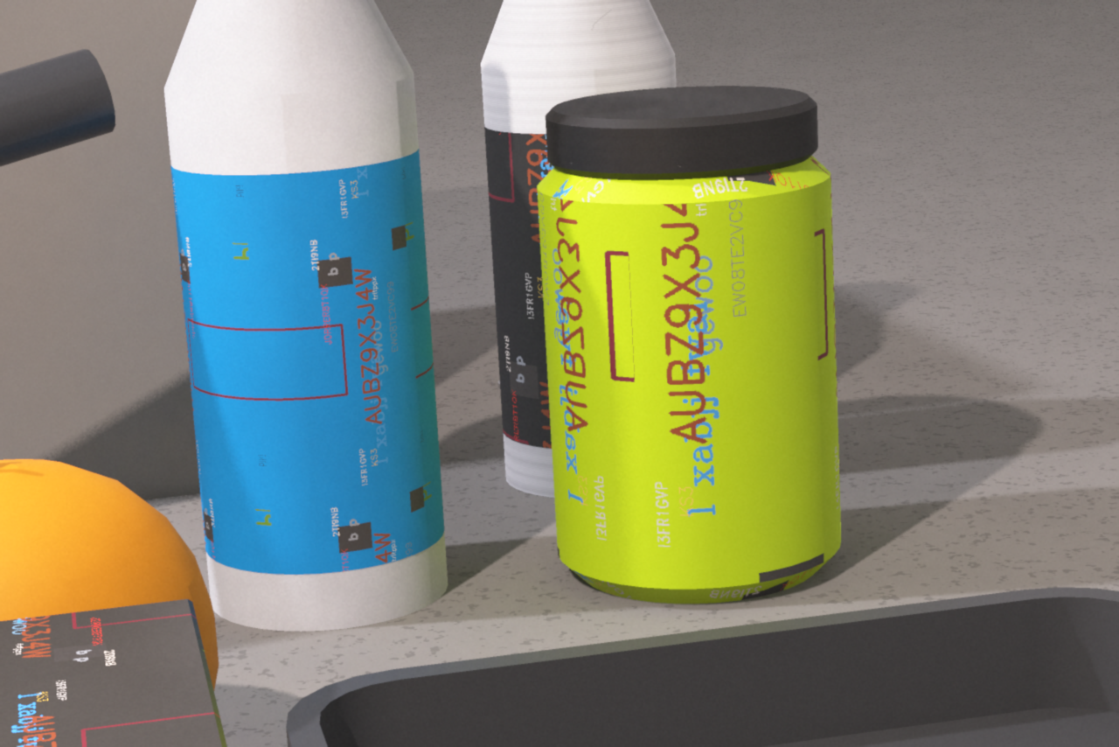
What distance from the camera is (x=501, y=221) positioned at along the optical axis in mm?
708

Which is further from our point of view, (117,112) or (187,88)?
(117,112)

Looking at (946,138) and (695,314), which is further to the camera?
(946,138)

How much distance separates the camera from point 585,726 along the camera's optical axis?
1.647ft

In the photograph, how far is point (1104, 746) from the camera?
50.2 cm

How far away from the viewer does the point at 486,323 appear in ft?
3.163

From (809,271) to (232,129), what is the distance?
0.481 feet

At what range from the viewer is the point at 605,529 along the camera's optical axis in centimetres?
61.3

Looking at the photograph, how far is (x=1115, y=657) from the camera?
1.697 ft

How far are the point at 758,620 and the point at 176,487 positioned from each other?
0.219 m

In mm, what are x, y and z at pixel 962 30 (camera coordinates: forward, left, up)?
(2008, -335, 285)

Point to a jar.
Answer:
(691,341)

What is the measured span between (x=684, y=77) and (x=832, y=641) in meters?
1.297

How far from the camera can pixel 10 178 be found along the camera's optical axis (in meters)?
0.707

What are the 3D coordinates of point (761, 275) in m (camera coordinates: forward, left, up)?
(0.593, -0.050, 0.024)

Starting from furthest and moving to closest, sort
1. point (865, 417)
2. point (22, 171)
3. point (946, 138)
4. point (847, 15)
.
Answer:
point (847, 15)
point (946, 138)
point (865, 417)
point (22, 171)

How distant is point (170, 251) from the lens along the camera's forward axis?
28.47 inches

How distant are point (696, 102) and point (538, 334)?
0.382 feet
